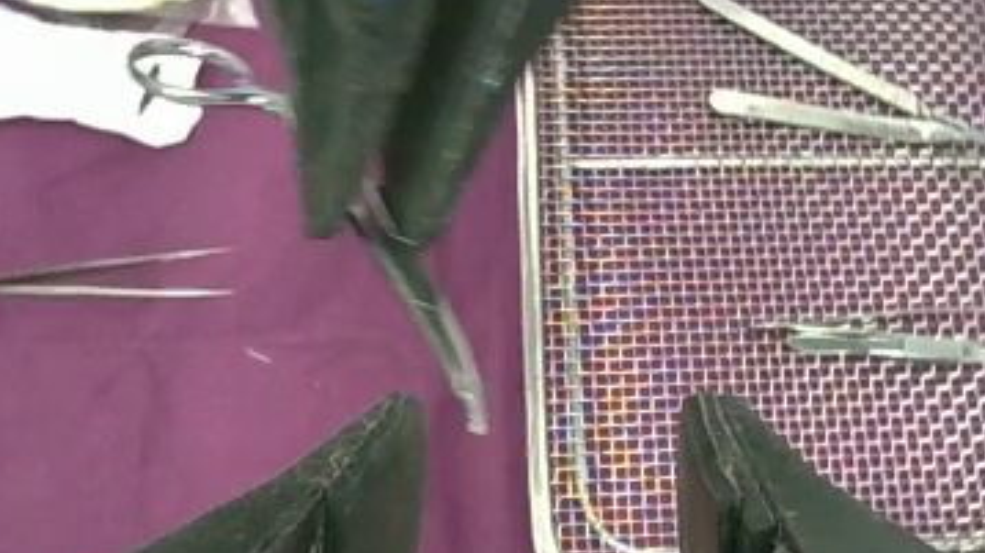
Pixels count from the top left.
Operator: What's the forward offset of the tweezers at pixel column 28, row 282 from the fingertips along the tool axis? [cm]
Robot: 18cm
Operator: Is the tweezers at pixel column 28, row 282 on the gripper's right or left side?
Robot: Left
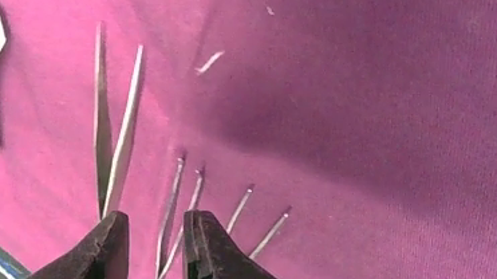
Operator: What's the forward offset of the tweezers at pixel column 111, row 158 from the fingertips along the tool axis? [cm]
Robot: 5cm
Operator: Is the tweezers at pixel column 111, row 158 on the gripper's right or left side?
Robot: Left
